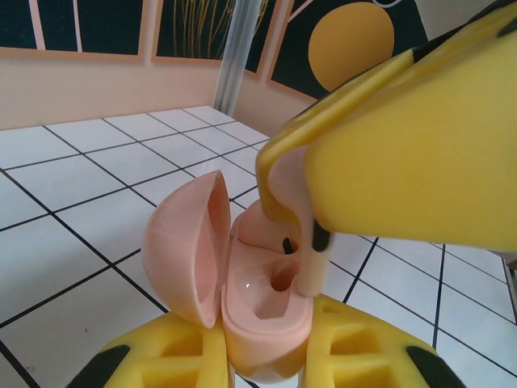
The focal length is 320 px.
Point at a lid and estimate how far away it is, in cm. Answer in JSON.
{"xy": [187, 230], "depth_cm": 6.6}
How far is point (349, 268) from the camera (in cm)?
41.1
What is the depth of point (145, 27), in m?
0.555
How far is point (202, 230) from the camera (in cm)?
6.9
